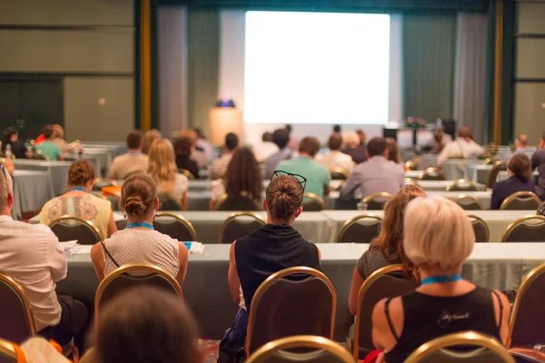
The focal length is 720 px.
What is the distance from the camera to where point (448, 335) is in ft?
6.68

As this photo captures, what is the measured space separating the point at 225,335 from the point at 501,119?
16859mm

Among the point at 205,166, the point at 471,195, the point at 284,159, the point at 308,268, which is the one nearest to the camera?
the point at 308,268

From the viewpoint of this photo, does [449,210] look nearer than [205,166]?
Yes

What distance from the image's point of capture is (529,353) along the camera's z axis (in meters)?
2.48

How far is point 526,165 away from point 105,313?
5.66 meters

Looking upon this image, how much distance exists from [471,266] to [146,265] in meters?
1.84

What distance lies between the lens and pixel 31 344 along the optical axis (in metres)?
1.95

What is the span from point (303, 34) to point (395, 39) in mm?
2523

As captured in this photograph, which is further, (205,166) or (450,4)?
(450,4)

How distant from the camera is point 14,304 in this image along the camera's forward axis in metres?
2.93

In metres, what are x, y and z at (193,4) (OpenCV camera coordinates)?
(-2.05, -4.64, 18.69)

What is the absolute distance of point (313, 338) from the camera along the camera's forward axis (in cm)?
202

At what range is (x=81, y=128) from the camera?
18141 millimetres

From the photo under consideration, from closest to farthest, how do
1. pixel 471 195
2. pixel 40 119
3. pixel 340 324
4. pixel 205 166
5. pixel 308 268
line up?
1. pixel 308 268
2. pixel 340 324
3. pixel 471 195
4. pixel 205 166
5. pixel 40 119

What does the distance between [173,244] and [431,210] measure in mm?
1580

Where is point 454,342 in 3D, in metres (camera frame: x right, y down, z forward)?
(0.51, 0.45, 2.00)

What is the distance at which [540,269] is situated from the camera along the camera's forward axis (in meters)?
3.03

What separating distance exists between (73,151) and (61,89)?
4740 millimetres

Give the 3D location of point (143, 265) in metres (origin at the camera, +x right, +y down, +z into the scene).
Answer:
(-0.53, 0.35, 2.98)

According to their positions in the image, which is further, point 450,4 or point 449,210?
point 450,4

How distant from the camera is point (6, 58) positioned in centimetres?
1792

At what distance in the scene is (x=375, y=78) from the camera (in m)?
19.0
